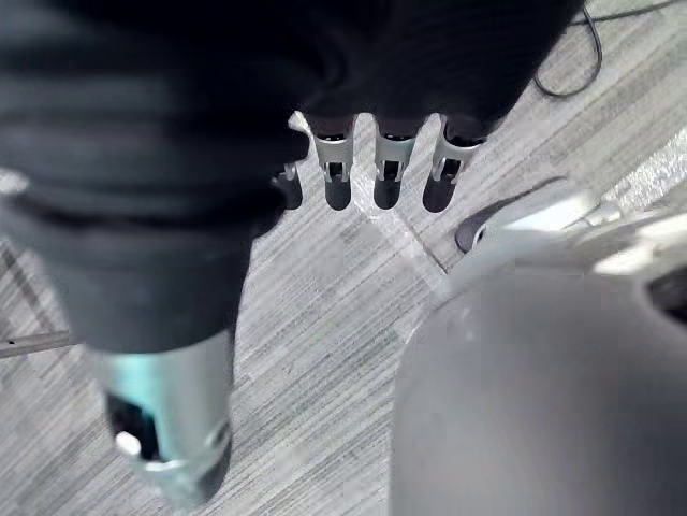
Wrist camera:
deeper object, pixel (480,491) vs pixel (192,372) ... Pixel (480,491)
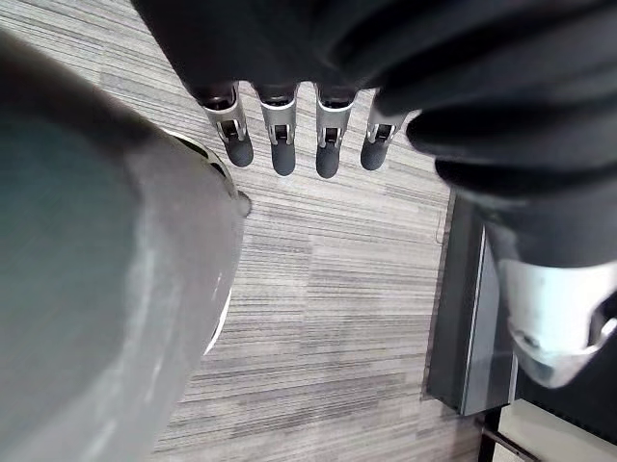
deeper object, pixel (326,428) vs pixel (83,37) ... Pixel (326,428)
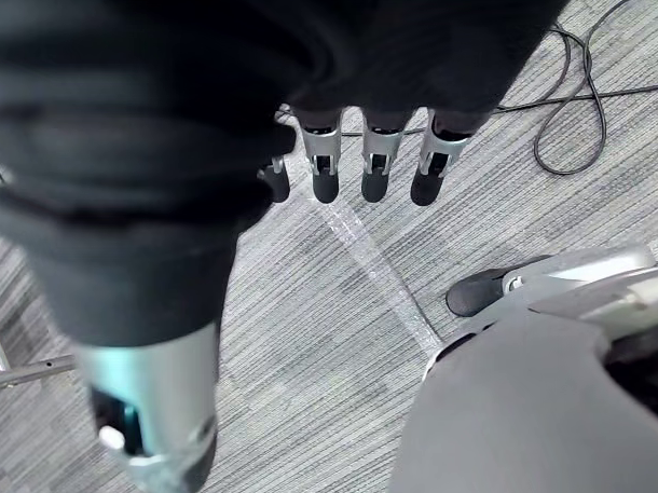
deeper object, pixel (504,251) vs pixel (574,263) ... Pixel (504,251)
